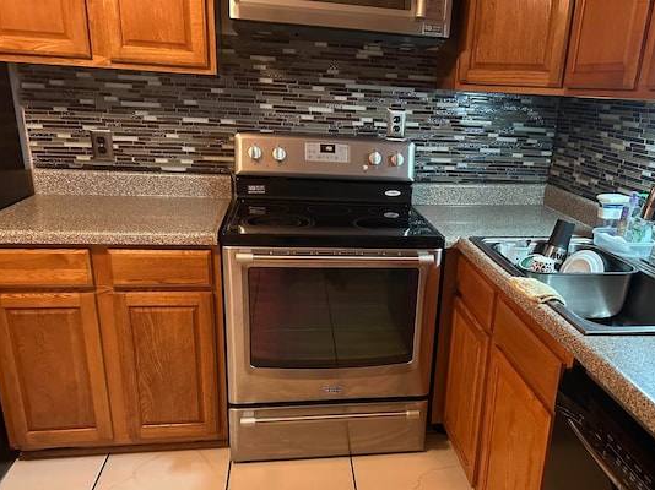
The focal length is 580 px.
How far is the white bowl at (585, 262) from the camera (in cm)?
173.6
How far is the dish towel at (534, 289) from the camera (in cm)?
143.3
